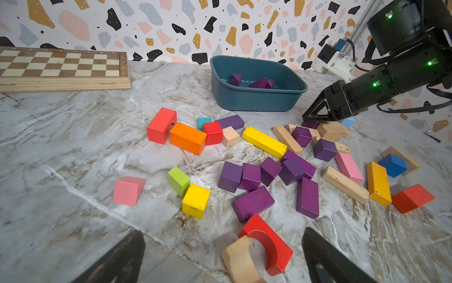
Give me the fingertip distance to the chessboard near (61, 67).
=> The chessboard near (61, 67) is 42.6 cm away.
